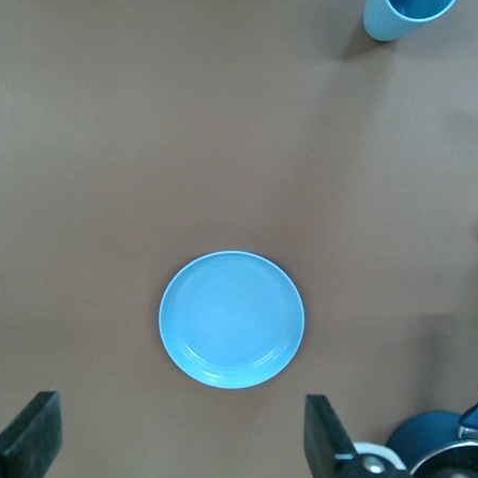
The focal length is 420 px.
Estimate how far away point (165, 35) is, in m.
0.53
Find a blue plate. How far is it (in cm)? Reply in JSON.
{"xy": [230, 313], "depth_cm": 58.5}
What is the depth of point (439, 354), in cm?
58.6
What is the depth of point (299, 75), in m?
0.53
